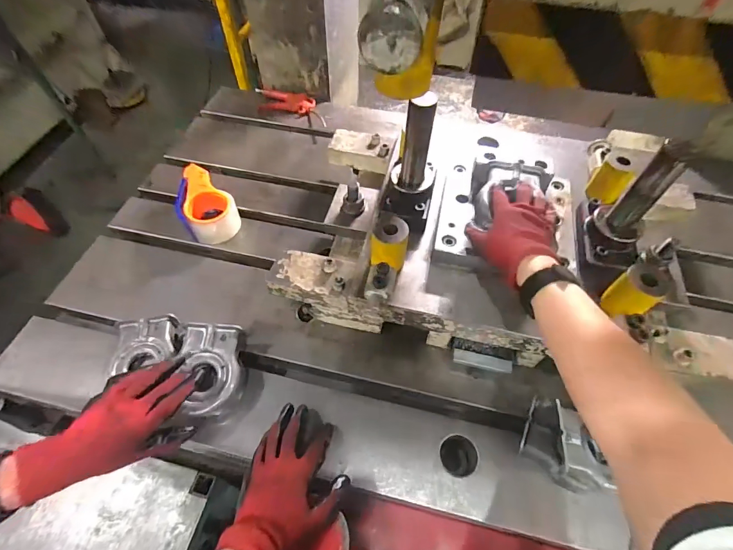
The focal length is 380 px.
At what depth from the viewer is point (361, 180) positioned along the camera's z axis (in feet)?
2.485

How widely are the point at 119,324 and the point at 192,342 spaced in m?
0.141

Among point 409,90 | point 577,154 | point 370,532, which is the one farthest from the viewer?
point 577,154

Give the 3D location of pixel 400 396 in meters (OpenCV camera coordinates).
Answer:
(0.051, 0.182, 0.568)

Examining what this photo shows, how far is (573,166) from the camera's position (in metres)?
0.849

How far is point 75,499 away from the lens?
789 millimetres

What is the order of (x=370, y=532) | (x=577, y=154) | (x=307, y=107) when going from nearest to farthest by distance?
(x=370, y=532), (x=577, y=154), (x=307, y=107)

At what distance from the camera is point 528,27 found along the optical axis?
0.297 metres

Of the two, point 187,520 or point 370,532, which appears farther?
point 187,520

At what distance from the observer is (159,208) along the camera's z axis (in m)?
0.779

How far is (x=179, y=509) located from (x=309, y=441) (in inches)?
20.69

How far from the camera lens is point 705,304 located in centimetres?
68.5

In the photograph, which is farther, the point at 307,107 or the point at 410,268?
the point at 307,107

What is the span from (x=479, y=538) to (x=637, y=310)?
36.4cm

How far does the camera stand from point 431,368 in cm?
58.2

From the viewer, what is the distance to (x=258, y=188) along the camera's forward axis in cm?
78.7

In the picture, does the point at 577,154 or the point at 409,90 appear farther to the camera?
the point at 577,154

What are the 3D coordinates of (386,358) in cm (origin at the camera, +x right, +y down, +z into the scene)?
(3.0, 13.0, 59.0)

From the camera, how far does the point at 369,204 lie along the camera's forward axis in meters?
0.667

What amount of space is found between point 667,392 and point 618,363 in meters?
0.037

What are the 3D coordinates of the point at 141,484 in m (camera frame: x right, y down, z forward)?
(-0.488, 0.454, 0.825)

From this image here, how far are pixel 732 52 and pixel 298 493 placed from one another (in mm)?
562

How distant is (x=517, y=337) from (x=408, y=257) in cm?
19.2
